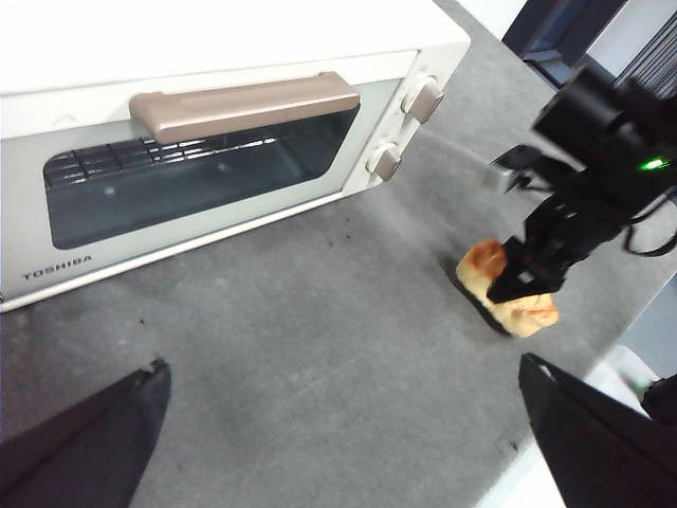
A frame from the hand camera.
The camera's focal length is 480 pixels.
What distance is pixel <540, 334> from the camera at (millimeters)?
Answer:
Maybe 526 mm.
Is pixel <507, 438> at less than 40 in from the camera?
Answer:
yes
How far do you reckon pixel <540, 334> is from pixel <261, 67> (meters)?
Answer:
approx 0.41 m
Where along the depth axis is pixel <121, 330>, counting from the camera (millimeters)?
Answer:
That's 355 mm.
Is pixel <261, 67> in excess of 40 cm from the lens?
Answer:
no
